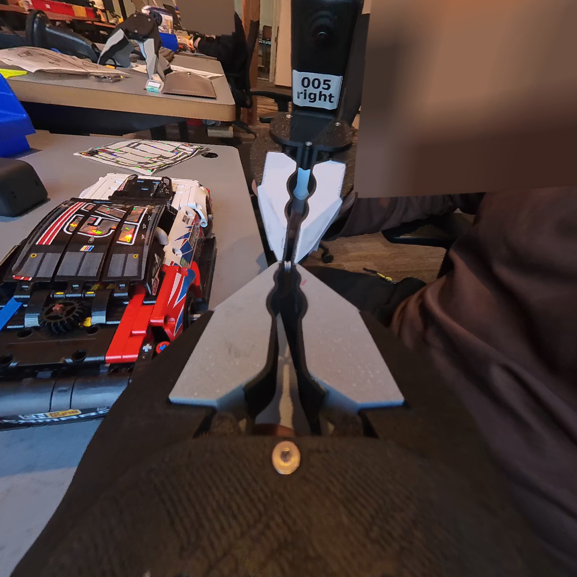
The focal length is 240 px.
- What's the depth to the spot at pixel x=417, y=395?
A: 45 mm
B: 65 mm
C: 96 mm
- B: 65 mm
- The spot at pixel x=549, y=419 or the spot at pixel x=351, y=331, which one's closer?
A: the spot at pixel x=351, y=331
B: the spot at pixel x=549, y=419
- A: the spot at pixel x=351, y=331
- The spot at pixel x=78, y=383 or the spot at pixel x=533, y=223: which one is nearer the camera?
A: the spot at pixel x=533, y=223
B: the spot at pixel x=78, y=383
- B: the spot at pixel x=78, y=383
- Is the spot at pixel x=211, y=387 nearer to the camera than the spot at pixel x=91, y=377, or the other way round?
A: the spot at pixel x=211, y=387
B: the spot at pixel x=91, y=377
- A: the spot at pixel x=211, y=387
- Find the real distance, not the image one, between the spot at pixel x=91, y=377 and the spot at pixel x=351, y=331.
A: 221 mm
B: 128 mm
- B: 128 mm
